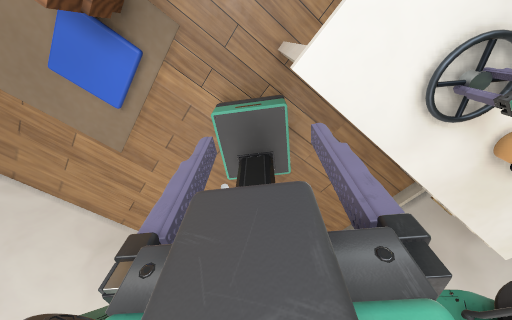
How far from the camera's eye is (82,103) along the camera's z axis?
48.57 inches

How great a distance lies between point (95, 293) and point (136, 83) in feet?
4.88

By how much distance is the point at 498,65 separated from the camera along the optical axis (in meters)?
0.44

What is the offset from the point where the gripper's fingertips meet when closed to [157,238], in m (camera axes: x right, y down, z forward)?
(-0.045, 0.050, -0.086)

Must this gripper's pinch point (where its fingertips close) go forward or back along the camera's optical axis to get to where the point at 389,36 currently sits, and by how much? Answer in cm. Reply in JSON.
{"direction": "forward", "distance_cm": 24.7}

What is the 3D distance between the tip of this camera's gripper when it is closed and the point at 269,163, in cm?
88.7

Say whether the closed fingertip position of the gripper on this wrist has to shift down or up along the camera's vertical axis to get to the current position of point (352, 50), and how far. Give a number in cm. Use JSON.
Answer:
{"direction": "up", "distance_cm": 21.9}

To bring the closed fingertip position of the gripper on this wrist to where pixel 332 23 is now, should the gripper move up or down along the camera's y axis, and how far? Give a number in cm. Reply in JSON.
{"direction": "up", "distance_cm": 26.1}

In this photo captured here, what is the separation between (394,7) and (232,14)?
84.2cm

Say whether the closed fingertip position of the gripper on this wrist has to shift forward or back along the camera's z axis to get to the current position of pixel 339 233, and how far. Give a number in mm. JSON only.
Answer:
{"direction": "back", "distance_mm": 107}

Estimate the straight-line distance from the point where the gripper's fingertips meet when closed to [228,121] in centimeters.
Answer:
90.5

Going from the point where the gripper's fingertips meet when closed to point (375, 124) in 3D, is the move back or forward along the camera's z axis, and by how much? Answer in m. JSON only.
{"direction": "forward", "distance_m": 0.350}

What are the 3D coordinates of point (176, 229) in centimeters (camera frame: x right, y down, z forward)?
(-3.6, 3.2, 9.0)

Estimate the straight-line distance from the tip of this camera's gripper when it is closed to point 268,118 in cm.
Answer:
88.7

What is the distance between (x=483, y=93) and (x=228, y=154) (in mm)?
974

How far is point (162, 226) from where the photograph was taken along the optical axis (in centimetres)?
8.7

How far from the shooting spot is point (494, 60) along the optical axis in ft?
1.43

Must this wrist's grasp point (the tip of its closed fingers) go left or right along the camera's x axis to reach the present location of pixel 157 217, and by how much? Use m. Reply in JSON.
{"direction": "left", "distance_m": 0.050}

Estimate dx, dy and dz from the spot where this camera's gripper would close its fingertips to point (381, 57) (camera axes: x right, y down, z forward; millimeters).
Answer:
(270, -207, 268)

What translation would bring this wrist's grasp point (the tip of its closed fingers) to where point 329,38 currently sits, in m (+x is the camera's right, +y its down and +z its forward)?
(0.150, -0.238, 0.250)
